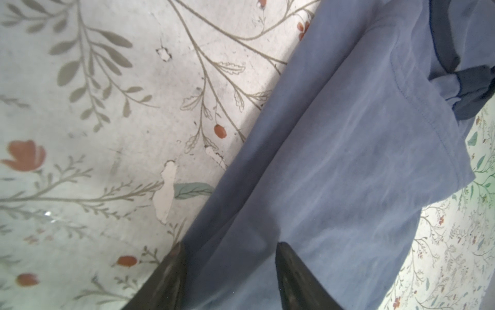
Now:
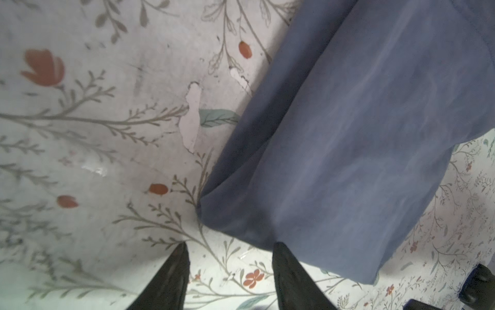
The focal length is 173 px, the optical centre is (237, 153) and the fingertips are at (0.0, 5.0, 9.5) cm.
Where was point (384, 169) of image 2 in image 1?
[351, 238]
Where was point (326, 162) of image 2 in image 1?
[297, 231]
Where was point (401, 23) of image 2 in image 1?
[358, 113]
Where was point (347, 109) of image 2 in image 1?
[314, 183]
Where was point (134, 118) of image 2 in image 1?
[108, 195]
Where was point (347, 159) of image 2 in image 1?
[315, 231]
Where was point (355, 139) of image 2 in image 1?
[323, 211]
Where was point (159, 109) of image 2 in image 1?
[134, 186]
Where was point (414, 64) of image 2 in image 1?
[373, 145]
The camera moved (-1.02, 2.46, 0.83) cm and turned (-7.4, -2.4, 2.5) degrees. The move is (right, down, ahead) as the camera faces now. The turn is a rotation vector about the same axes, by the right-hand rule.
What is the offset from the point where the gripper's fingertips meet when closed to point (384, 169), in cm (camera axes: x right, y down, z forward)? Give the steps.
In image 1: (351, 238)
Lens distortion: small, but non-square pixels can throw off triangulation
Estimated depth ≈ 12.5 cm
Right of the camera = (x - centre x) · depth / focal length = (384 - 237) · 12.5 / 173 = 10.6 cm
Down from the camera = (y - centre y) · depth / focal length = (169 - 153) · 12.5 / 173 = 1.2 cm
Offset = (right, down, depth) - fingertips = (10.6, 1.2, 12.5) - (0.0, 5.0, 9.5) = (10.6, -3.8, 3.0) cm
Between the fingers? no
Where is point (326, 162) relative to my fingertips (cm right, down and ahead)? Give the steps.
In image 1: (297, 231)
Lens distortion: small, but non-square pixels can throw off triangulation
Estimated depth ≈ 10.5 cm
Right of the camera = (x - centre x) · depth / focal length = (326 - 237) · 10.5 / 173 = 5.4 cm
Down from the camera = (y - centre y) · depth / focal length = (162 - 153) · 10.5 / 173 = 0.5 cm
Offset = (right, down, depth) - fingertips = (5.4, 0.5, 10.5) - (0.0, 5.0, 9.5) = (5.4, -4.5, 1.0) cm
Between the fingers? no
